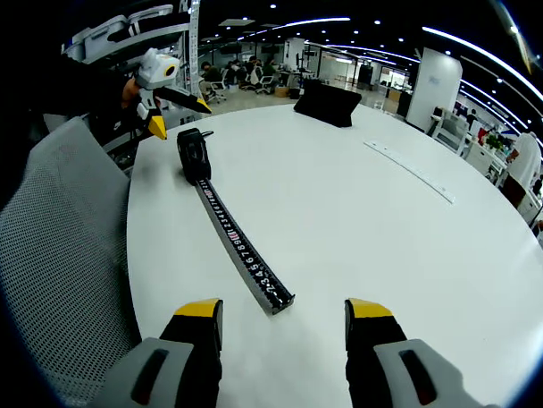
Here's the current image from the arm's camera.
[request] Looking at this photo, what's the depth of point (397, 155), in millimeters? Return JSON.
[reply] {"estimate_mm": 440}
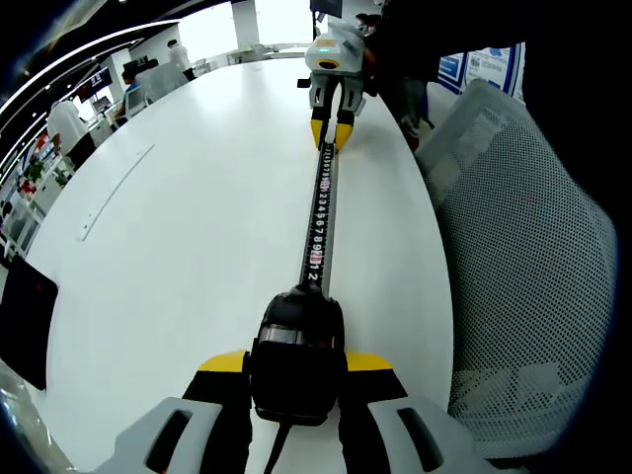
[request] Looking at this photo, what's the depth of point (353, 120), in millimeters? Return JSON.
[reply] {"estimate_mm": 269}
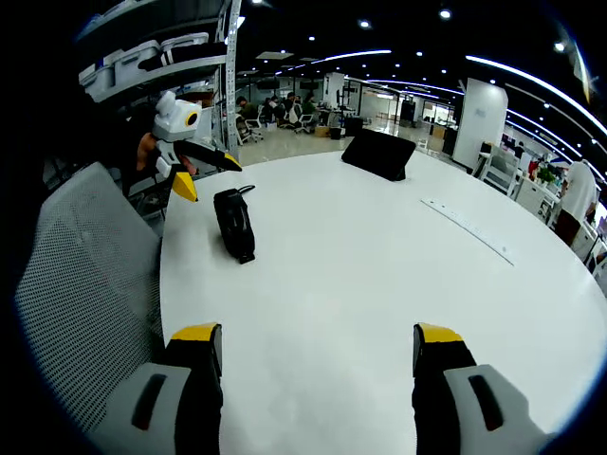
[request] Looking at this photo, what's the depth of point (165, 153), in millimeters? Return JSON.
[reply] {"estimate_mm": 226}
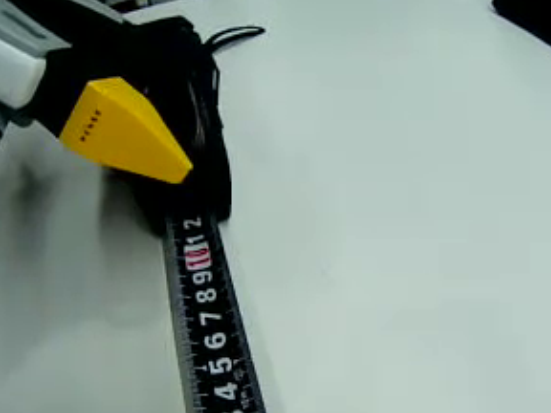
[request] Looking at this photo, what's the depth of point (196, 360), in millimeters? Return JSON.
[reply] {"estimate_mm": 125}
